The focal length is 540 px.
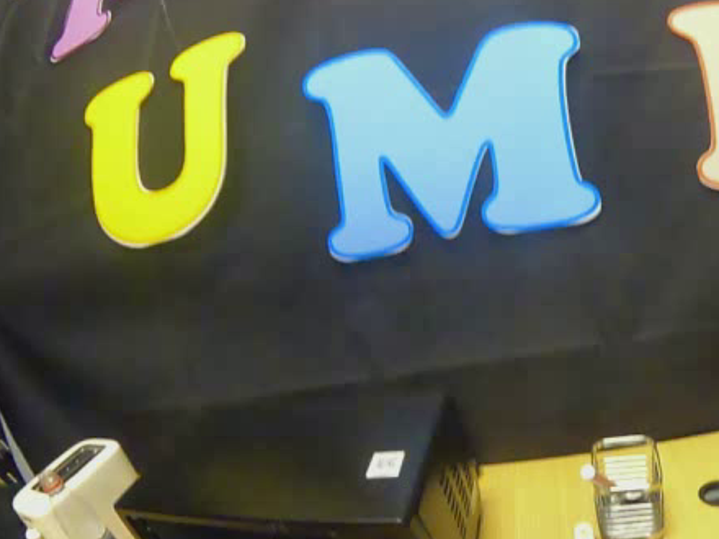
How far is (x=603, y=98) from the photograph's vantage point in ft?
1.788

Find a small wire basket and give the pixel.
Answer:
[628,489]

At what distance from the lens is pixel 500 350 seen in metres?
0.630

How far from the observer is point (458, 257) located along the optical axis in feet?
2.063

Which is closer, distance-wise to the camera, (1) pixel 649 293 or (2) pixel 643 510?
(2) pixel 643 510

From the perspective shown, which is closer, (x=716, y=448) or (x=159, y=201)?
(x=716, y=448)

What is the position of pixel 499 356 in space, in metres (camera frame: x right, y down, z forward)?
(0.174, 0.125, 0.632)

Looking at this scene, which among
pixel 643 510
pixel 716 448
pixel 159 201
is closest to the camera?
pixel 643 510

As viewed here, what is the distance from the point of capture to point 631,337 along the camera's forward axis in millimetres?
573

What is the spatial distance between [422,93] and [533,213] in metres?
0.219

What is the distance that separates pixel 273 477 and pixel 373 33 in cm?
58.3

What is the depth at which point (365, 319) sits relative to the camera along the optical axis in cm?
67.8

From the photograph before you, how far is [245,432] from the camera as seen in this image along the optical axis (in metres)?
0.600

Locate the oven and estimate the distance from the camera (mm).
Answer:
[316,490], 427 mm

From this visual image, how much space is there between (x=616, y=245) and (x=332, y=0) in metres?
0.539

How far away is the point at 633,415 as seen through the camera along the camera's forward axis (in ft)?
1.926

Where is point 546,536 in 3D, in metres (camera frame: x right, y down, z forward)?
(0.188, 0.346, 0.496)

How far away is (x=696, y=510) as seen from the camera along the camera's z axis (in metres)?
0.436

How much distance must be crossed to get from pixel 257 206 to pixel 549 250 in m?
0.391
